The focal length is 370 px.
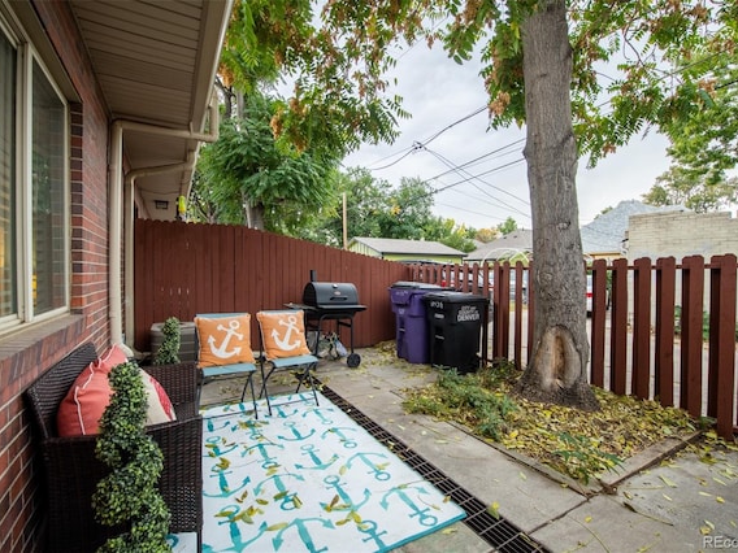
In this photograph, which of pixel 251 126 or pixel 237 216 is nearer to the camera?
pixel 251 126

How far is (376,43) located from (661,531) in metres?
5.60

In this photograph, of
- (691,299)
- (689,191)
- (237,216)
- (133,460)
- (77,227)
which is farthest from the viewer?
(689,191)

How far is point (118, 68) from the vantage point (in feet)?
8.68

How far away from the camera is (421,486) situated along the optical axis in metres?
2.45

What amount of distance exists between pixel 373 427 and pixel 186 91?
330 centimetres

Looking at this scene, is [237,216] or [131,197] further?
[237,216]

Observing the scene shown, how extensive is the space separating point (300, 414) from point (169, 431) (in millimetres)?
2059

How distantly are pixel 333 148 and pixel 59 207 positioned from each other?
12.8ft

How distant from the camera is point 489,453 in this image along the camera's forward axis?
9.38 ft

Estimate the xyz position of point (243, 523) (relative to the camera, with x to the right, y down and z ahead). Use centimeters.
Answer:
(-71, 141, 209)

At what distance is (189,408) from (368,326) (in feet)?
14.6

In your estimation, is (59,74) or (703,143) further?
(703,143)

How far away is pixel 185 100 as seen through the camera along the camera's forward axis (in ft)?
10.4

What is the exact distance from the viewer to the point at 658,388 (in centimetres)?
368

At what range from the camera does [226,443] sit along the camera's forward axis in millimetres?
3042

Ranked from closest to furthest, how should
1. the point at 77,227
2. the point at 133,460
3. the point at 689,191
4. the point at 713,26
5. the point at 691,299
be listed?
1. the point at 133,460
2. the point at 77,227
3. the point at 691,299
4. the point at 713,26
5. the point at 689,191

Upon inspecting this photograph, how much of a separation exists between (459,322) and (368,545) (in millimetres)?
3485

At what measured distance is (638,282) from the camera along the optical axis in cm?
385

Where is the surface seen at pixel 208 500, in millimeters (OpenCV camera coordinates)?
(-1009, 1411, 2306)

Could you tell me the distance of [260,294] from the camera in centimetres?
583

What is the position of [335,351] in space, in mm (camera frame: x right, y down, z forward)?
(-517, 1174, 5738)

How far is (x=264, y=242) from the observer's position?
5857mm
